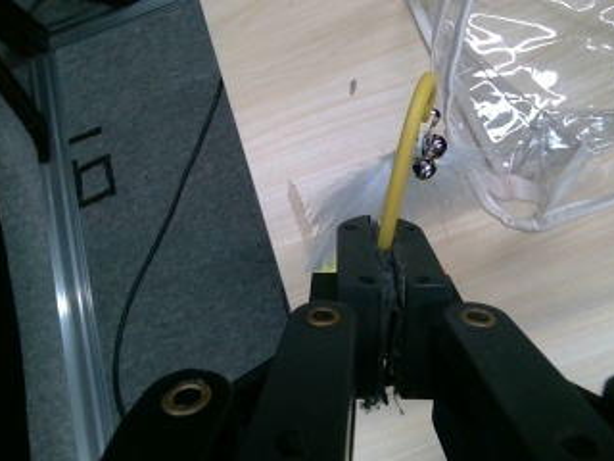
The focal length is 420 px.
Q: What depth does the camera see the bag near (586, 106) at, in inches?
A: Depth: 13.0 in.
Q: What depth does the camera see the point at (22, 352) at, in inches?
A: Depth: 43.6 in.
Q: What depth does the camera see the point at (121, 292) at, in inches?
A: Depth: 43.1 in.
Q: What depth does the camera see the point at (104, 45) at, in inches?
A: Depth: 50.1 in.
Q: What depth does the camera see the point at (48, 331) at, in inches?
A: Depth: 43.7 in.
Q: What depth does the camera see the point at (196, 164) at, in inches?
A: Depth: 44.4 in.
